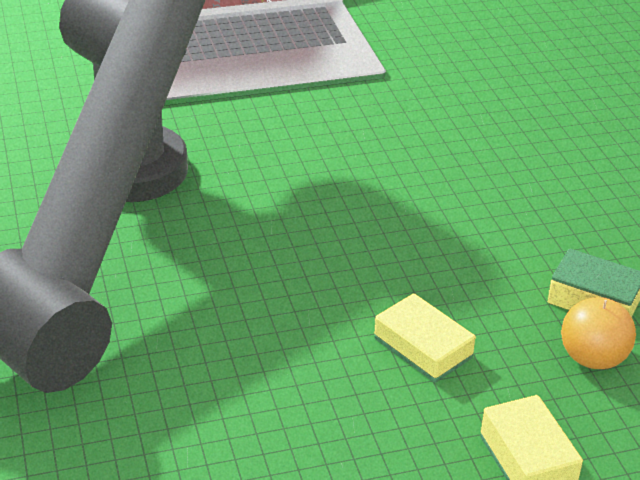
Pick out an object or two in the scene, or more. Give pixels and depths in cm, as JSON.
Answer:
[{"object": "laptop", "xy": [271, 50], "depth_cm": 181.8}]

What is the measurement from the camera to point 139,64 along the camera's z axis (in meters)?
1.350

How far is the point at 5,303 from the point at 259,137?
1.776 feet

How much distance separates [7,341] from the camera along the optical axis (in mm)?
1200

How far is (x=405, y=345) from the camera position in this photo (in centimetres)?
132.3

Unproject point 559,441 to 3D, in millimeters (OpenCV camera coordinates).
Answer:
(225, 189, 1198)

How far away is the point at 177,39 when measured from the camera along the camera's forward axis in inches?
54.60

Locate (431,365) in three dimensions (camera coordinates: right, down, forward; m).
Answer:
(0.114, 0.128, 1.303)

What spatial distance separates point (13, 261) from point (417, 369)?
423 mm

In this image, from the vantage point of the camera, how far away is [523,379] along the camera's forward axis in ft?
4.333

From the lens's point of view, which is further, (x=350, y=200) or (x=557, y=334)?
(x=350, y=200)

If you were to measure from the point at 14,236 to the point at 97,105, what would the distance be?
242mm

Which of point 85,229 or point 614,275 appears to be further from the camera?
point 614,275

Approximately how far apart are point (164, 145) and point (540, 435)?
2.053 ft

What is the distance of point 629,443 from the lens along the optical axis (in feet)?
4.114

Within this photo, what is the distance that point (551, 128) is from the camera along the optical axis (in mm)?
1700

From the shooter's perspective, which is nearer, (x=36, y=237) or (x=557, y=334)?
(x=36, y=237)

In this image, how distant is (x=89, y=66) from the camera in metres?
1.791
